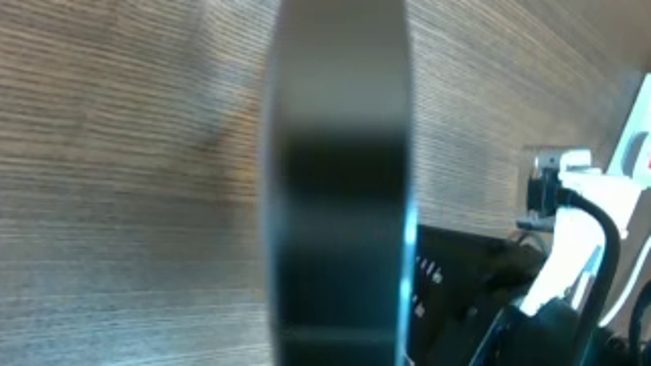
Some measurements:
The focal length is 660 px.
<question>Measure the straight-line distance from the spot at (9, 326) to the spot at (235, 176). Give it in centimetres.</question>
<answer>About 10.8 cm.</answer>
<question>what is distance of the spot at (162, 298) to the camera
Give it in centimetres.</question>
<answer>About 29.7 cm.</answer>
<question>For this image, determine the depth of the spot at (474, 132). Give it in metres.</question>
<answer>About 0.429 m.</answer>
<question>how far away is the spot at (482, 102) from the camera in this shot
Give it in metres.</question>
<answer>About 0.423 m.</answer>
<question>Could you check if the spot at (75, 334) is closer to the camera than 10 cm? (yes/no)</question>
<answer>No.</answer>
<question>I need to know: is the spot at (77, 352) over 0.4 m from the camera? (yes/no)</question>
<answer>No.</answer>
